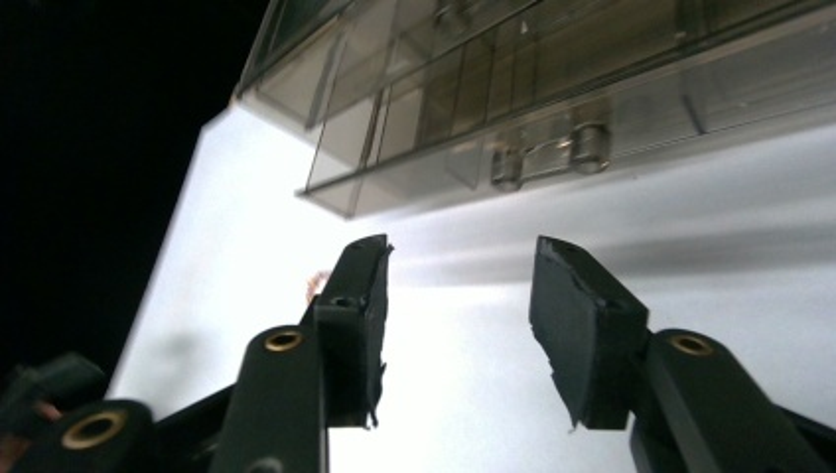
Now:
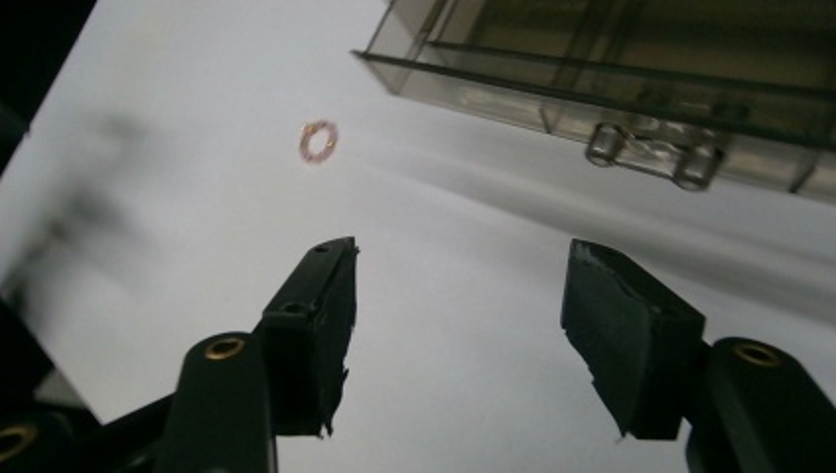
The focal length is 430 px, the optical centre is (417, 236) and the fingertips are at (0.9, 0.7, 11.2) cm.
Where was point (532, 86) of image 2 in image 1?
[432, 146]
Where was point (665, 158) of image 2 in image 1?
[557, 154]
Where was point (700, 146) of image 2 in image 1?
[581, 127]
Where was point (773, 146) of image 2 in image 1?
[644, 85]
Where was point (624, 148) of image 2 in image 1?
[523, 166]
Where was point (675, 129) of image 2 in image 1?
[555, 121]
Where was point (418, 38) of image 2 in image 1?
[360, 166]
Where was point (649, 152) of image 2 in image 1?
[542, 157]
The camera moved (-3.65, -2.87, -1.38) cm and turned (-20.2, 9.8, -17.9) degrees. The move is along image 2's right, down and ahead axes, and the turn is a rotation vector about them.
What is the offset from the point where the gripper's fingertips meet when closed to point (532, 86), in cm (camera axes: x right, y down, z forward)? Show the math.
Match in image 1: (432, 146)
Lens distortion: small
Corrected for the turn = (432, 146) rotated by (20.2, -9.8, 17.9) degrees = (413, -32)
Disparity in x = 413 − 532 = -119 px
Pixels from centre = 413 − 417 = -4 px
Depth = (focal length × move right − pixels from centre × move ahead) ÷ disparity = (430 × (-3.65) − (-4) × (-1.38)) ÷ (-119) = (-1569.5 − 5.52) ÷ (-119) = -1575.02 ÷ (-119) = 13.2 cm
Right of the camera = (x − centre x) × depth ÷ focal length = (532 − 417) × 13.2 ÷ 430 = 3.5 cm
Down from the camera = (y − centre y) × depth ÷ focal length = (86 − 236) × 13.2 ÷ 430 = -4.6 cm
Offset = (right, down, depth) − fingertips = (3.5, -4.6, 13.2) − (0.9, 0.7, 11.2) = (2.6, -5.3, 2.0) cm
Between the fingers? no
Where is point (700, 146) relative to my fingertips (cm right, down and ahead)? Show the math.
Match in image 1: (581, 127)
Lens distortion: small
Corrected for the turn = (581, 127) rotated by (20.2, -9.8, 17.9) degrees = (570, 10)
Disparity in y = 10 − 146 = -136 px
Pixels from centre = 10 − 236 = -226 px
Depth = (focal length × move down − pixels from centre × move ahead) ÷ disparity = (430 × (-2.87) − (-226) × (-1.38)) ÷ (-136) = (-1234.1 − 311.88) ÷ (-136) = -1545.98 ÷ (-136) = 11.4 cm
Right of the camera = (x − centre x) × depth ÷ focal length = (700 − 417) × 11.4 ÷ 430 = 7.5 cm
Down from the camera = (y − centre y) × depth ÷ focal length = (146 − 236) × 11.4 ÷ 430 = -2.4 cm
Offset = (right, down, depth) − fingertips = (7.5, -2.4, 11.4) − (0.9, 0.7, 11.2) = (6.6, -3.1, 0.2) cm
Between the fingers? no
